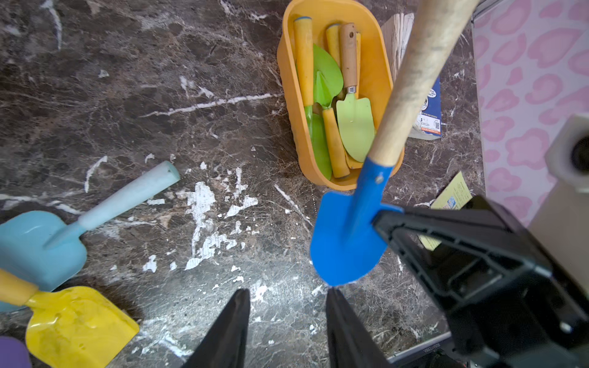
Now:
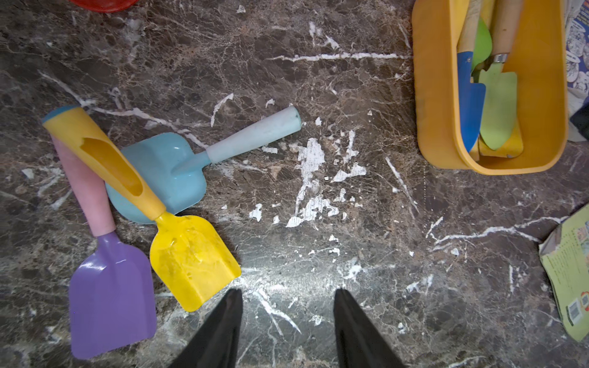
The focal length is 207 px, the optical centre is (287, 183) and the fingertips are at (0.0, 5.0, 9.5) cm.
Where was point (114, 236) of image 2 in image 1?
out of view
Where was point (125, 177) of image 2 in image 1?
out of view
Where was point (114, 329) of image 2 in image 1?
out of view
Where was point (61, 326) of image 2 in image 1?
out of view
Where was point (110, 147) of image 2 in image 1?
out of view
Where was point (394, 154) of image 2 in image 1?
[282, 180]
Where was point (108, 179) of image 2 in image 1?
out of view
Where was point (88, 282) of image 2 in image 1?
out of view
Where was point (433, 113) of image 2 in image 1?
[300, 144]
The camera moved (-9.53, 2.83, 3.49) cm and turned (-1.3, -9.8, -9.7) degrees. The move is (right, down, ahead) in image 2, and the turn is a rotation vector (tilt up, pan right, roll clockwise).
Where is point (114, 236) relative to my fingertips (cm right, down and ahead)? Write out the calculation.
Same point in image 1: out of view, so can't triangulate
Estimated depth ≈ 20.2 cm
Right of the camera ≈ -16.9 cm
Down from the camera ≈ 4.9 cm
From the fingertips = (right, down, depth) − fingertips = (-16.9, 4.9, 20.2) − (0.0, 5.0, 9.5) = (-16.9, -0.1, 10.7) cm
If I closed now, would that point be between the fingertips? no
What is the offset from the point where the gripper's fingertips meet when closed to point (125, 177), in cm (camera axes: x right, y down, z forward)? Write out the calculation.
Same point in image 1: out of view, so can't triangulate
Estimated depth ≈ 17.6 cm
Right of the camera = (x − centre x) × depth / focal length = (125 − 287) × 17.6 / 207 = -13.8 cm
Down from the camera = (y − centre y) × depth / focal length = (177 − 183) × 17.6 / 207 = -0.5 cm
From the fingertips = (right, down, depth) − fingertips = (-13.8, -0.5, 17.6) − (0.0, 5.0, 9.5) = (-13.8, -5.5, 8.1) cm
If I closed now, would that point be between the fingertips? no
